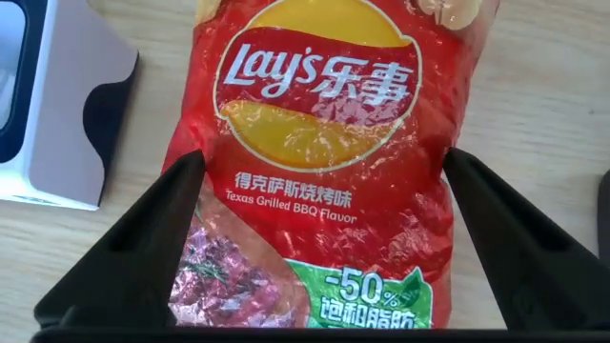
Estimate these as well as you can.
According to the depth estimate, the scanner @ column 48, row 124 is 14.2cm from the camera.
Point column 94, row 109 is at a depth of 16.7cm.
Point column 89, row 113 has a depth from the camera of 16.4cm.
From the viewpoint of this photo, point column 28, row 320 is 19.6cm away.
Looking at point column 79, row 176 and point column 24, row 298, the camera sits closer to point column 79, row 176.
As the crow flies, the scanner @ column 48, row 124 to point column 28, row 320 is 13.9cm.
